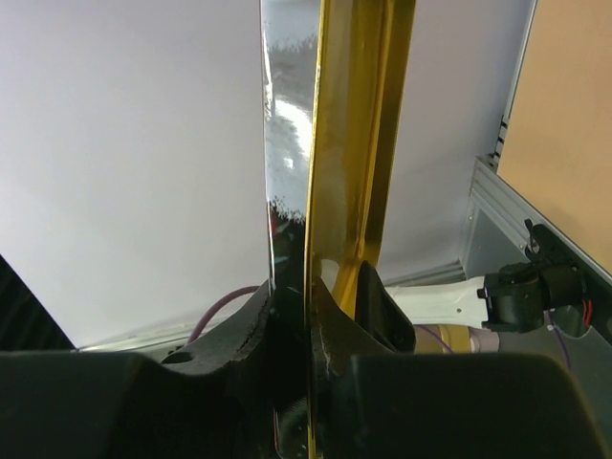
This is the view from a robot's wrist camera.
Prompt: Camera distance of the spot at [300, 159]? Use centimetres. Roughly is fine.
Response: 10

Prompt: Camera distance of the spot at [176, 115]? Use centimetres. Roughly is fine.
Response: 58

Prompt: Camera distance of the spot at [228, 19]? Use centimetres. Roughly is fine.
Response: 51

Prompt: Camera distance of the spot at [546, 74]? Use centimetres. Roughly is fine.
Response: 52

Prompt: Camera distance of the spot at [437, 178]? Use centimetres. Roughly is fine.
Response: 76

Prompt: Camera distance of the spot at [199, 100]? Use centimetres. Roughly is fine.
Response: 57

